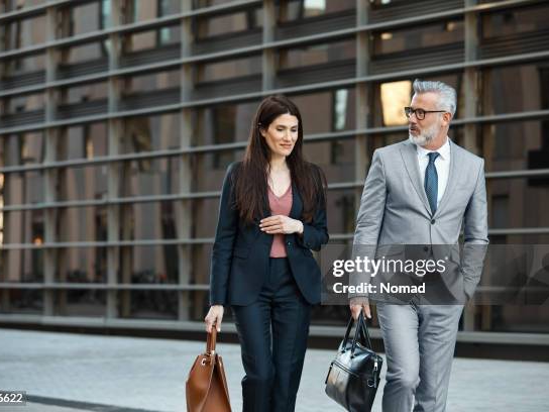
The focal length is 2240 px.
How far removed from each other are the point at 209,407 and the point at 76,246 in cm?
2807

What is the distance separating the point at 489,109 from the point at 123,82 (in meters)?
10.5

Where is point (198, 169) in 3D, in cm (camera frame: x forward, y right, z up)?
(3481, -119, 57)

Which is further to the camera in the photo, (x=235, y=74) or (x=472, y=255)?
(x=235, y=74)

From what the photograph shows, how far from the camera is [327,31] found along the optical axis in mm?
31300

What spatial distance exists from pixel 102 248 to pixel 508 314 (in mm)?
11469

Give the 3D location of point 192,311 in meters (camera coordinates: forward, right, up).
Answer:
(34.25, -1.26, -1.62)

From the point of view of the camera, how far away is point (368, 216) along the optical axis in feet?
35.6

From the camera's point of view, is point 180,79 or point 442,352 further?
point 180,79

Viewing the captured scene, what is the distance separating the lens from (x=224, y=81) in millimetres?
34216

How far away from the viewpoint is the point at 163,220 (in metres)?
35.5

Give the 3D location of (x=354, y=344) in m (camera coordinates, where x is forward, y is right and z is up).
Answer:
(10.77, 0.39, -0.67)

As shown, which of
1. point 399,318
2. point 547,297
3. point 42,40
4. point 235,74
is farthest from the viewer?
point 42,40

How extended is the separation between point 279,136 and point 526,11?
16769 millimetres

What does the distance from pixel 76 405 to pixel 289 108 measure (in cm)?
787

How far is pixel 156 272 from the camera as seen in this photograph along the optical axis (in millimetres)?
35555

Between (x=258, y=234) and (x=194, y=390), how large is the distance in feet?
3.04

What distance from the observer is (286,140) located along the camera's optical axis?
10.9 metres

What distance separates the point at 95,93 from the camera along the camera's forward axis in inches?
1496

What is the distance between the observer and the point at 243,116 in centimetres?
3359

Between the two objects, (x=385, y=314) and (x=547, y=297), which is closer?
(x=385, y=314)

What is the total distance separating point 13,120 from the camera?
40.7 meters

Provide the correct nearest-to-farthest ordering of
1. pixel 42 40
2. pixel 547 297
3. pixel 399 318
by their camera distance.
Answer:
pixel 399 318
pixel 547 297
pixel 42 40
